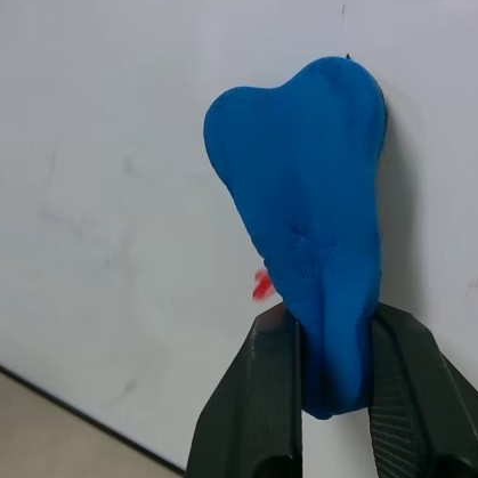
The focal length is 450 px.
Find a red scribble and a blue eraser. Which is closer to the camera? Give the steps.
Red scribble: pixel (264, 294), depth ≈ 11.6 cm
Blue eraser: pixel (294, 148), depth ≈ 8.9 cm
Depths: 8.9 < 11.6
Closer: blue eraser
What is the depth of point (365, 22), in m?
0.09
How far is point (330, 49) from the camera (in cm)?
9.6
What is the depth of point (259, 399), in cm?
6.6
